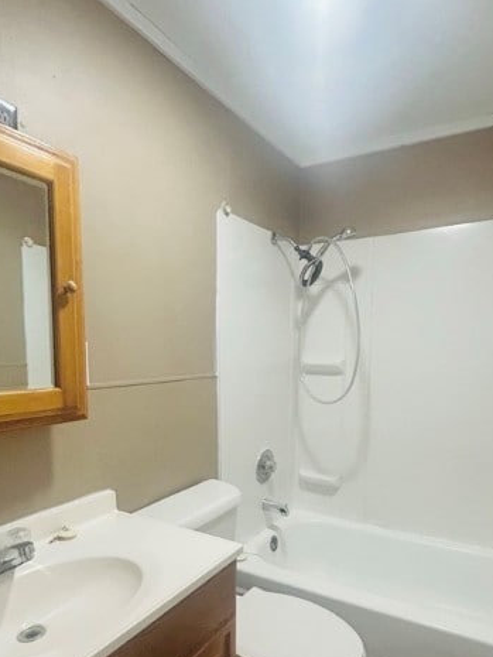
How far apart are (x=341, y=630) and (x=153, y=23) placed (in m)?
1.99

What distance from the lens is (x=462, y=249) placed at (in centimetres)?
212

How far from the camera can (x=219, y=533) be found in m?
1.54

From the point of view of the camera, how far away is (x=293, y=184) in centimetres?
250

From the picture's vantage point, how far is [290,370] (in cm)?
246

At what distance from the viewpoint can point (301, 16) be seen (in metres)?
1.50

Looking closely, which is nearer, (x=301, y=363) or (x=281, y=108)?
(x=281, y=108)

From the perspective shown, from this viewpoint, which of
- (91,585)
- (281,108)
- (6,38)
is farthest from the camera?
(281,108)

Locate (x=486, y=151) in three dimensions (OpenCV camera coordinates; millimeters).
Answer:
(1084, -767, 2092)

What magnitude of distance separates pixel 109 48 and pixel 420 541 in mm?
2344

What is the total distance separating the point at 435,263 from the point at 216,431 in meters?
1.33

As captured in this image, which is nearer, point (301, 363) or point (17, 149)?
point (17, 149)

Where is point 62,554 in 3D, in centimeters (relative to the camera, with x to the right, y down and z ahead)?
(-46, 57, 102)

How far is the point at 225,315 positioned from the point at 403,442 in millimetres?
1137

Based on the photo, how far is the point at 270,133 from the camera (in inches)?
87.9

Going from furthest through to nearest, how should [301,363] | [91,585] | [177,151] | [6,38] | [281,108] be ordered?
[301,363], [281,108], [177,151], [6,38], [91,585]

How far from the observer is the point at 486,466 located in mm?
1961

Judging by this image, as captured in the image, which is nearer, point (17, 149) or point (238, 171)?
point (17, 149)

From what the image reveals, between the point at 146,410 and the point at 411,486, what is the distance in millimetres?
1454

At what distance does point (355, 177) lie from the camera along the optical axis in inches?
94.7

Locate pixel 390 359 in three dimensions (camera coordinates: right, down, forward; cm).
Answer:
(75, 18, 224)

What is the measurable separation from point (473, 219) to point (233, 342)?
49.2 inches

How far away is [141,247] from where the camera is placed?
1515 mm
